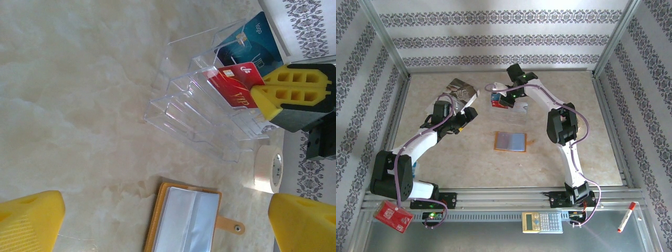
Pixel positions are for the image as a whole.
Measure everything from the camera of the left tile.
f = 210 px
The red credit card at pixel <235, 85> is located 17 cm from the end effector's fingertips.
